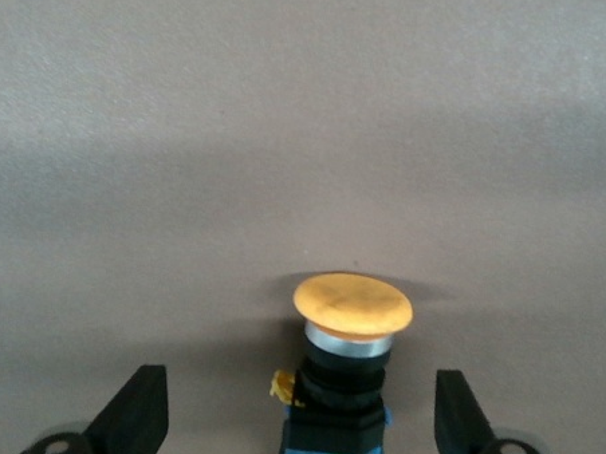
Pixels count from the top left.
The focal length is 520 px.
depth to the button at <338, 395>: 0.166 metres
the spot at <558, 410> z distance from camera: 0.191 metres
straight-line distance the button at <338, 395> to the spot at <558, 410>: 0.089 metres
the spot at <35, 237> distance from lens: 0.191 metres
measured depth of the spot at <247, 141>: 0.179 metres
